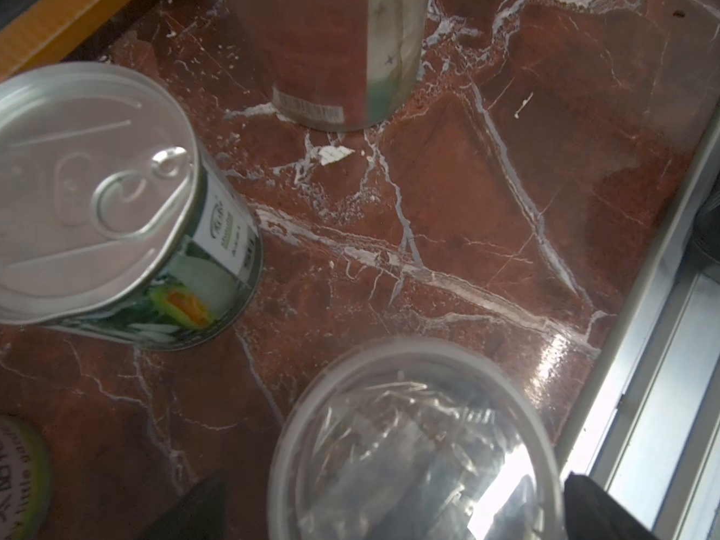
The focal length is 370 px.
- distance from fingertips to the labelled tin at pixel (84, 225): 0.11 meters
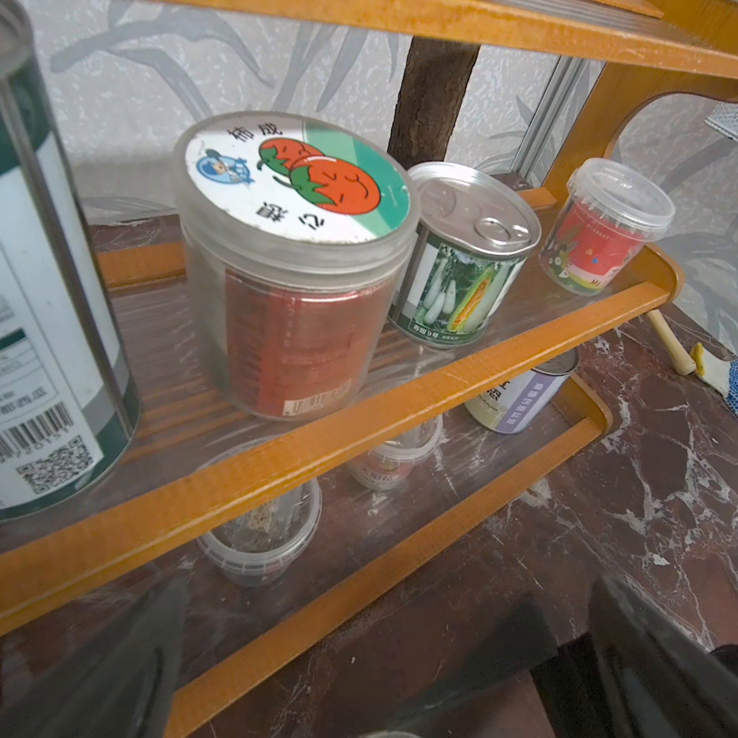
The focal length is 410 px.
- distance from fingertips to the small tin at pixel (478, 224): 0.17 meters
